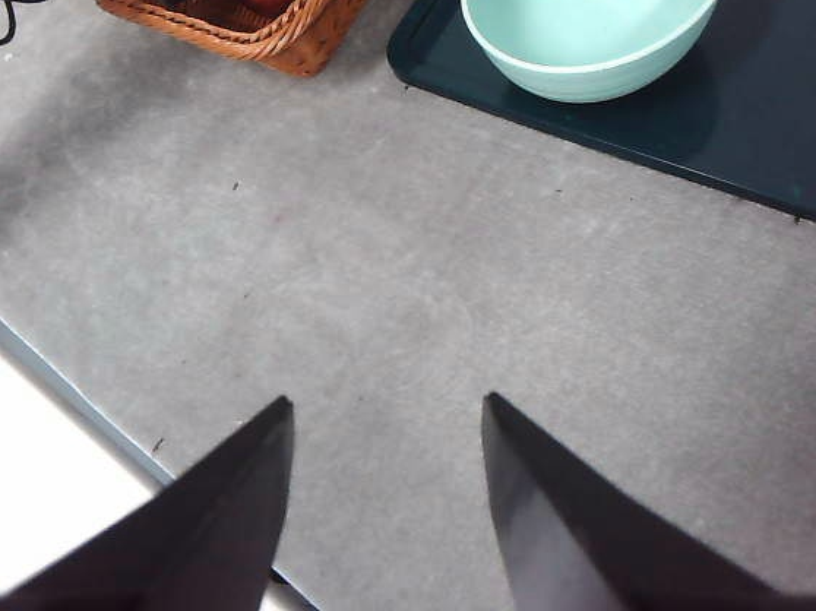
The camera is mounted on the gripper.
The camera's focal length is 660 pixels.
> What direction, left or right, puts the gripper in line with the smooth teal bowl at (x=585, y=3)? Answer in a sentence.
To center on the smooth teal bowl at (x=585, y=3), the arm must translate right.
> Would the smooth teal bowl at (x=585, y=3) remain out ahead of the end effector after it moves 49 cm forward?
No
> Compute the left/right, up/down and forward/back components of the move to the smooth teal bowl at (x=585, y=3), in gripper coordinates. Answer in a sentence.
In the end effector's own frame, reaching the smooth teal bowl at (x=585, y=3) takes a move of 11.1 cm to the right, 7.1 cm up and 28.8 cm forward.
